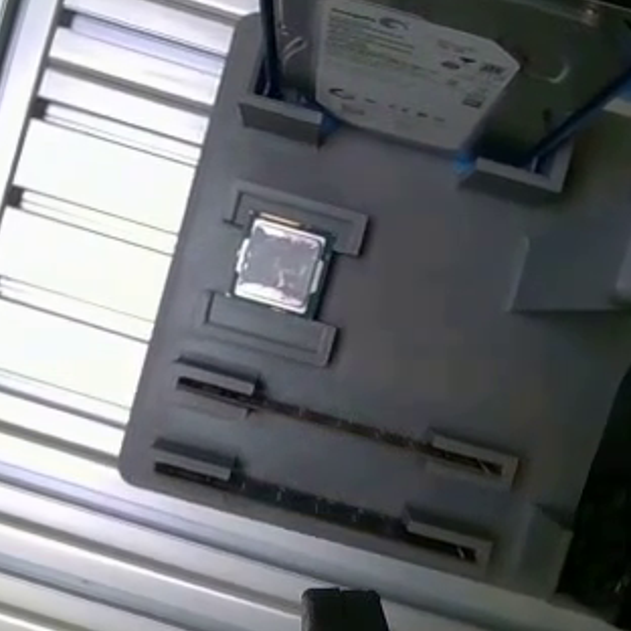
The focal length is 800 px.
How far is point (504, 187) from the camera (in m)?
0.31
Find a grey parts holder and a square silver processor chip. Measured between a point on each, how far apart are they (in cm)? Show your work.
Grey parts holder: pixel (419, 421), depth ≈ 33.7 cm
Square silver processor chip: pixel (280, 257), depth ≈ 32.3 cm
Offset in the image plane ≈ 8.9 cm
Depth offset = 33.7 − 32.3 = 1.4 cm
Distance = √(offset in the image plane² + depth offset²) = √(8.9² + 1.4²) = 9.0 cm
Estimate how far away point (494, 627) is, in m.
0.35
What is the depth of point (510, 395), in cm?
33.6
